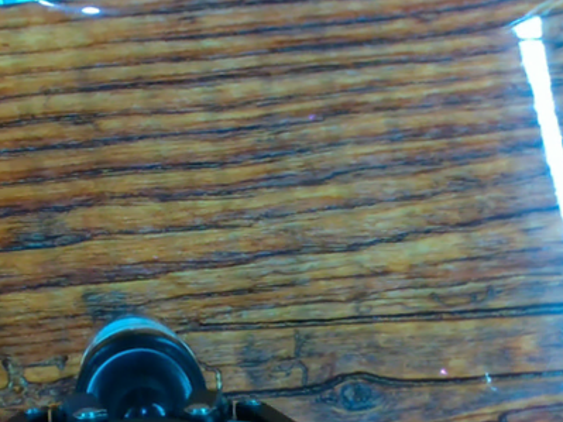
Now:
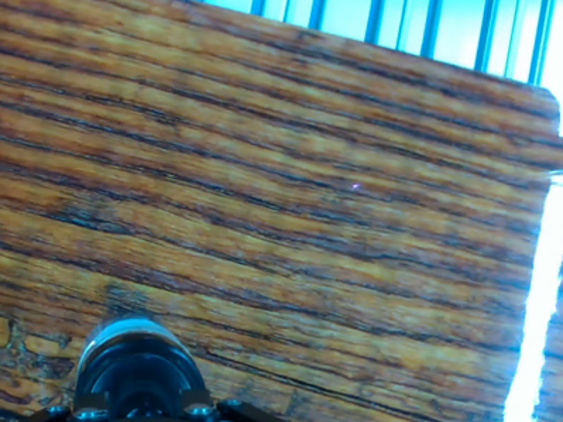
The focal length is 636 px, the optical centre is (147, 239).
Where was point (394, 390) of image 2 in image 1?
[390, 297]
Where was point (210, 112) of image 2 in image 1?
[122, 97]
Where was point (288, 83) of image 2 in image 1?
[185, 44]
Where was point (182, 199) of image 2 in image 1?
[125, 189]
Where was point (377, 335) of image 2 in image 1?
[355, 251]
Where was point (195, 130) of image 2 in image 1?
[113, 119]
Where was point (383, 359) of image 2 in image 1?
[369, 271]
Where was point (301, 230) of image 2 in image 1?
[248, 178]
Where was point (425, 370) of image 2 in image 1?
[414, 268]
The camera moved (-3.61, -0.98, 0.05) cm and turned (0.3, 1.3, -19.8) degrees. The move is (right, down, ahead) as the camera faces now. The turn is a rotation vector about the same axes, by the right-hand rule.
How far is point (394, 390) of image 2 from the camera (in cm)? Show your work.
Same point in image 1: (390, 297)
Lens distortion: small
With the camera's turn undone = (390, 297) rotated by (-0.3, -1.3, 19.8) degrees = (340, 376)
Parallax in x = 340 − 394 = -54 px
Pixels from centre = 340 − 147 = 193 px
Depth = (focal length × move right − pixels from centre × move ahead) / parallax = (636 × (-3.61) − 193 × 0.05) / (-54) = (-2295.96 − 9.65) / (-54) = -2305.61 / (-54) = 42.7 cm
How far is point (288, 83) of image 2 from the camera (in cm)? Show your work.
Same point in image 1: (185, 44)
Lens distortion: small
With the camera's turn undone = (185, 44) rotated by (-0.3, -1.3, 19.8) degrees = (234, 70)
Parallax in x = 234 − 288 = -54 px
Pixels from centre = 234 − 147 = 87 px
Depth = (focal length × move right − pixels from centre × move ahead) / parallax = (636 × (-3.61) − 87 × 0.05) / (-54) = (-2295.96 − 4.35) / (-54) = -2300.31 / (-54) = 42.6 cm
